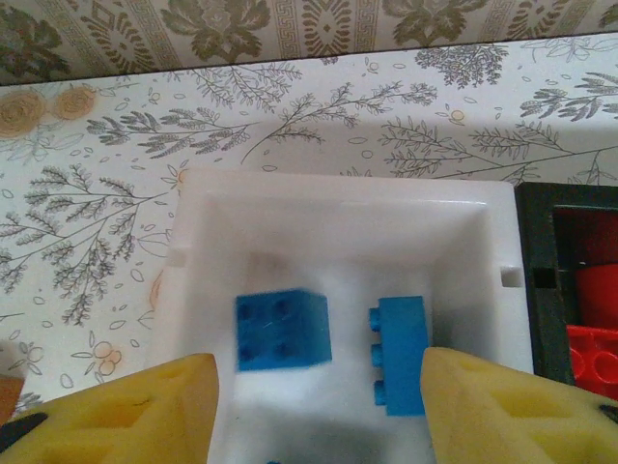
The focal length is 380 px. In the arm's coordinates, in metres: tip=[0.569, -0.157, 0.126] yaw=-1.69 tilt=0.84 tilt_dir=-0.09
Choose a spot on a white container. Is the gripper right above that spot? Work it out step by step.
White container: pixel (357, 241)
Going straight down, the gripper lands at: (326, 378)
Gap right in the image ~ 0.016 m
Gap up in the image ~ 0.055 m
Image right, in the arm's axes = (cos(yaw), sin(yaw)) = (cos(-1.69), sin(-1.69)) = (-0.119, -0.993)
Image up, in the arm's axes = (-sin(yaw), cos(yaw)) = (0.993, -0.119)
Move = gap right * image right + gap up * image up = 0.016 * (-0.119, -0.993) + 0.055 * (0.993, -0.119) = (0.053, -0.022) m
Goal = tip + move = (0.569, -0.157) + (0.053, -0.022) = (0.622, -0.179) m
Length of the move = sqrt(0.053**2 + (-0.022)**2) = 0.057 m
Lined up (within 0.02 m)? 0.057 >= 0.02, so no
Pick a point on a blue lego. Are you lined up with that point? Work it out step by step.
Blue lego: pixel (282, 326)
Going straight down, the gripper lands at: (326, 378)
Gap right in the image ~ -0.016 m
Gap up in the image ~ 0.019 m
Image right, in the arm's axes = (cos(yaw), sin(yaw)) = (cos(-1.69), sin(-1.69)) = (-0.119, -0.993)
Image up, in the arm's axes = (-sin(yaw), cos(yaw)) = (0.993, -0.119)
Move = gap right * image right + gap up * image up = -0.016 * (-0.119, -0.993) + 0.019 * (0.993, -0.119) = (0.021, 0.014) m
Goal = tip + move = (0.569, -0.157) + (0.021, 0.014) = (0.590, -0.143) m
Length of the move = sqrt(0.021**2 + 0.014**2) = 0.025 m
Lined up (within 0.02 m)? 0.025 >= 0.02, so no
